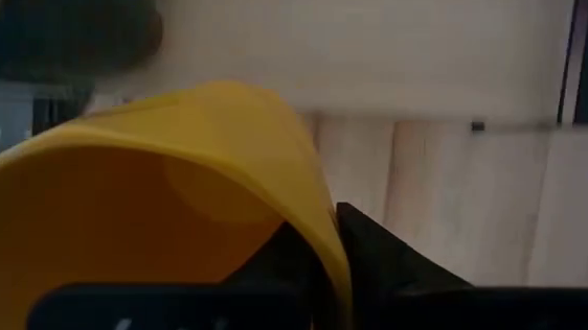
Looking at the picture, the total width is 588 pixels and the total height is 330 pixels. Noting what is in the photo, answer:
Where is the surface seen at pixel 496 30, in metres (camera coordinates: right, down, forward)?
(0.110, -0.073, 0.181)

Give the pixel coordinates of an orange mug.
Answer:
(161, 212)

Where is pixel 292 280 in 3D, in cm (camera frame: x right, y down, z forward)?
(0.0, 2.1, 6.1)

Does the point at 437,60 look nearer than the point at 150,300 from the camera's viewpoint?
No

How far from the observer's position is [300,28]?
7.99 inches

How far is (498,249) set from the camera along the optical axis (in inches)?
12.87

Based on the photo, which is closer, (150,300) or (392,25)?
(150,300)

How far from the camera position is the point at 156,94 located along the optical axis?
22.5cm

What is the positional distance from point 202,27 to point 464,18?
156 millimetres

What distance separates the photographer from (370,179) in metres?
0.344

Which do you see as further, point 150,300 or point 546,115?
point 546,115

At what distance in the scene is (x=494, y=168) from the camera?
0.322 meters

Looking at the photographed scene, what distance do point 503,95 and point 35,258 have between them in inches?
8.67

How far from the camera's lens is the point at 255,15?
208 mm

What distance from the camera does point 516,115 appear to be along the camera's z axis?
0.599 feet

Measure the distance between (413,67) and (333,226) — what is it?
142 mm

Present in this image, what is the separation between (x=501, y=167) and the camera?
0.321 metres

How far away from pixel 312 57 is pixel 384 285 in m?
0.166
